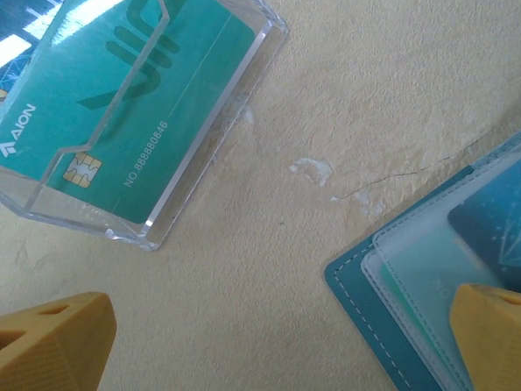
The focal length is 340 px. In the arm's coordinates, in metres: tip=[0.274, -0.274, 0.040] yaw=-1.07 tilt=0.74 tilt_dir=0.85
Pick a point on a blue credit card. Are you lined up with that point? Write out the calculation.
Blue credit card: pixel (509, 222)
Going straight down, the gripper lands at: (300, 294)
Gap right in the picture ≈ 0.061 m
Gap up in the picture ≈ 0.021 m
Picture right, in the arm's axes = (cos(yaw), sin(yaw)) = (cos(-1.07), sin(-1.07)) = (0.480, -0.877)
Picture up, in the arm's axes = (-sin(yaw), cos(yaw)) = (0.877, 0.480)
Move = gap right × picture right + gap up × picture up = 0.061 × (0.480, -0.877) + 0.021 × (0.877, 0.480) = (0.048, -0.043) m
Goal = tip + move = (0.274, -0.274) + (0.048, -0.043) = (0.322, -0.317) m
Length of the move = √(0.048² + (-0.043)²) = 0.064 m
Lined up (within 0.02 m)? 0.064 ≥ 0.02, so no
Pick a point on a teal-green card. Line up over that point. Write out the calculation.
Teal-green card: pixel (106, 22)
Going straight down, the gripper lands at: (300, 294)
Gap right in the picture ≈ -0.053 m
Gap up in the picture ≈ 0.086 m
Picture right, in the arm's axes = (cos(yaw), sin(yaw)) = (cos(-1.07), sin(-1.07)) = (0.480, -0.877)
Picture up, in the arm's axes = (-sin(yaw), cos(yaw)) = (0.877, 0.480)
Move = gap right × picture right + gap up × picture up = -0.053 × (0.480, -0.877) + 0.086 × (0.877, 0.480) = (0.050, 0.088) m
Goal = tip + move = (0.274, -0.274) + (0.050, 0.088) = (0.324, -0.186) m
Length of the move = √(0.050² + 0.088²) = 0.101 m
Lined up already (within 0.02 m)? 0.101 ≥ 0.02, so no
